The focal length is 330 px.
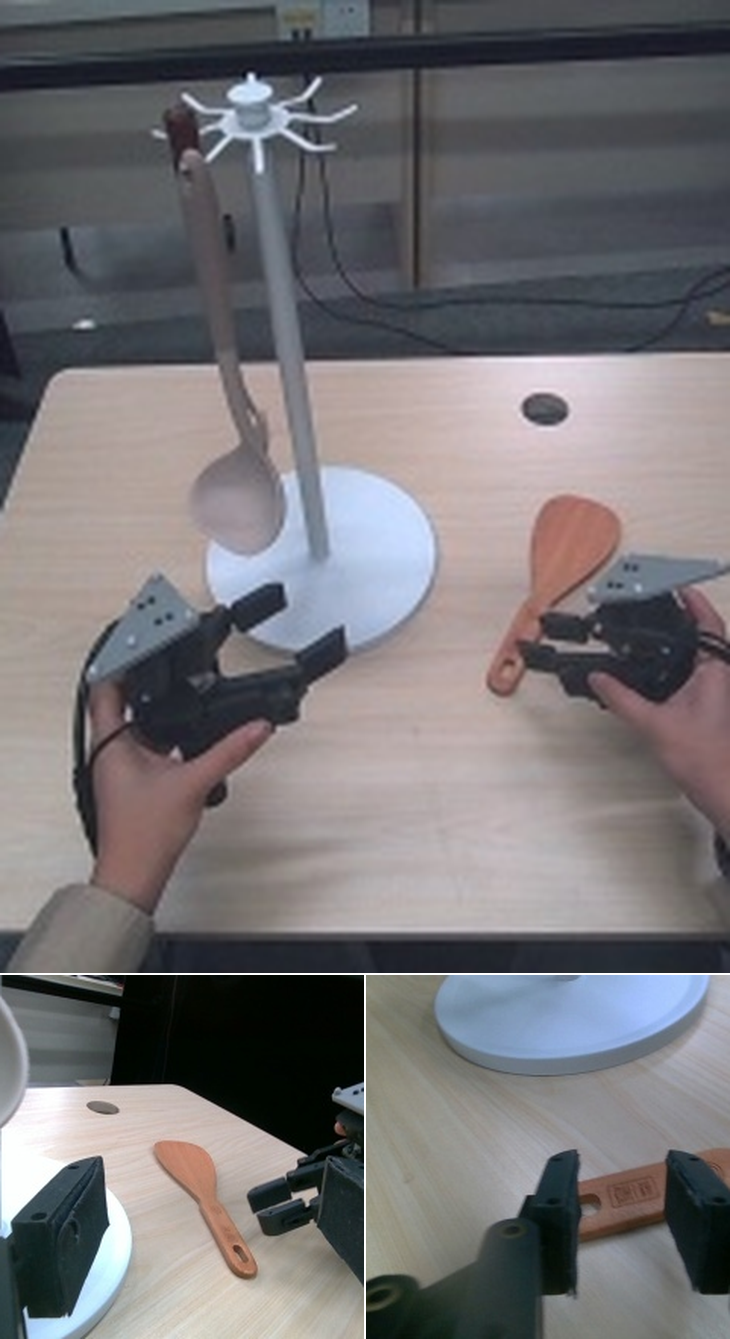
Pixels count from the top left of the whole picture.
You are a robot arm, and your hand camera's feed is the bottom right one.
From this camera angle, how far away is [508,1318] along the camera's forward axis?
0.166 ft

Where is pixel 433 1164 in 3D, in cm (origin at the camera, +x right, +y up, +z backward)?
(-5.7, -0.3, -17.6)

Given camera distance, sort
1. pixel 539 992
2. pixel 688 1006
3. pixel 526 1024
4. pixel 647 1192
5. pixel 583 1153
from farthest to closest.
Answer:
pixel 539 992 → pixel 526 1024 → pixel 688 1006 → pixel 583 1153 → pixel 647 1192

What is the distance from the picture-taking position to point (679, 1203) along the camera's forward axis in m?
0.085

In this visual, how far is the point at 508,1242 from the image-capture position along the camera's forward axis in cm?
6.9

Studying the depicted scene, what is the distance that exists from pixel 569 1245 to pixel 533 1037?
0.165 metres

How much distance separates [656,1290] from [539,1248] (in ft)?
0.226

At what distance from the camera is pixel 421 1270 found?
0.142 metres

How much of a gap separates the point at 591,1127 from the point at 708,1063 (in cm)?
8.1

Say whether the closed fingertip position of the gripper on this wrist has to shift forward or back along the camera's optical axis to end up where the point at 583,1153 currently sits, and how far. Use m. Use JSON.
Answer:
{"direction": "forward", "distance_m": 0.050}

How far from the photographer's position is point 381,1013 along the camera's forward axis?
288 mm

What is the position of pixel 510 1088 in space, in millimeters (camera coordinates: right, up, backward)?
(-21, 41, -200)

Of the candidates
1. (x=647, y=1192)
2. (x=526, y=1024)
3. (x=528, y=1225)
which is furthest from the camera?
(x=526, y=1024)

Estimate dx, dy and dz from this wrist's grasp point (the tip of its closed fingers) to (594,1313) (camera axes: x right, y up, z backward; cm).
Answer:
(-0.8, -4.8, -0.7)

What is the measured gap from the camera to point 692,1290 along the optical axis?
0.113 metres

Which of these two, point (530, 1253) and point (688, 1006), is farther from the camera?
point (688, 1006)

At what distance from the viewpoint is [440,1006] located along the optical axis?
0.839ft

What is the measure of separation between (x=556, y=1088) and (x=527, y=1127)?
32 mm

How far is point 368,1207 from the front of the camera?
0.551 feet

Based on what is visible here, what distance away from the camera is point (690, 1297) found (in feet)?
0.368

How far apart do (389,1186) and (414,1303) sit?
0.405ft

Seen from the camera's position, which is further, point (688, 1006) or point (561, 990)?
point (561, 990)

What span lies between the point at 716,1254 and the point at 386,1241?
0.138 metres

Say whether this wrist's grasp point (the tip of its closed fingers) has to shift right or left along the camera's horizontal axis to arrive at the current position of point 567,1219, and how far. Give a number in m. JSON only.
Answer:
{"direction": "left", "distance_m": 0.020}

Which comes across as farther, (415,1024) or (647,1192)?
(415,1024)

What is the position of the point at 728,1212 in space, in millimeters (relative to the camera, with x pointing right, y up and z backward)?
(40, -12, -68)

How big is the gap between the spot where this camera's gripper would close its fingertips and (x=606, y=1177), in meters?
0.029
